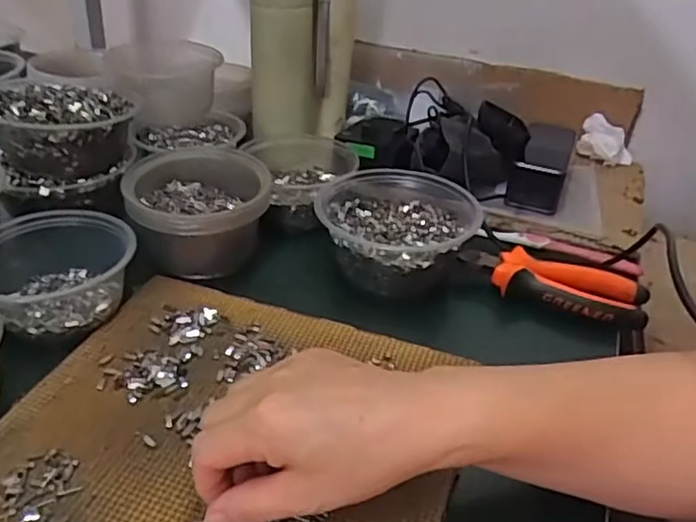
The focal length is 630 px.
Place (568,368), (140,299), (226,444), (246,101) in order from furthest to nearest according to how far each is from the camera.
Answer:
(246,101), (140,299), (568,368), (226,444)

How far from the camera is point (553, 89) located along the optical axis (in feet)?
2.476

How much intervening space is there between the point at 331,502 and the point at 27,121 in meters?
0.393

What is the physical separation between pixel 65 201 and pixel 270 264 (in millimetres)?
184

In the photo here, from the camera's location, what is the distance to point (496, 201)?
62.2 cm

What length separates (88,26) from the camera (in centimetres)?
86.0

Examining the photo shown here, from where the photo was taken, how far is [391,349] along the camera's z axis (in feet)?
1.474

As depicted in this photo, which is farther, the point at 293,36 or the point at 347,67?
the point at 347,67

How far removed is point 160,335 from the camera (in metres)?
0.445

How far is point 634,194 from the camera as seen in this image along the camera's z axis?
68.2 cm

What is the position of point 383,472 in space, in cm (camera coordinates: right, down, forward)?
(1.7, 9.9, 29.5)

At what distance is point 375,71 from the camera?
82.9 centimetres

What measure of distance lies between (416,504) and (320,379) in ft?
0.315

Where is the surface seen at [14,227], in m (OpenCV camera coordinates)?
(-0.256, -0.025, 0.484)

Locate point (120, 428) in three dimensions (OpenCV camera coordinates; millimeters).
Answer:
(-137, 101, 378)

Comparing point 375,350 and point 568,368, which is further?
point 375,350

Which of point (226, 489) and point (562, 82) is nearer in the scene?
point (226, 489)

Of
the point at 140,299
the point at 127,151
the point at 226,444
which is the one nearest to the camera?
the point at 226,444

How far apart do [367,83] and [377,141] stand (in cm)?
22.2

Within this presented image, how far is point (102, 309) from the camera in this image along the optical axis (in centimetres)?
45.1

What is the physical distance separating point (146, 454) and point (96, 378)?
77 millimetres

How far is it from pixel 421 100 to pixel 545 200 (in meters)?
0.236

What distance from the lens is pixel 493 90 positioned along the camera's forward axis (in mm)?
783
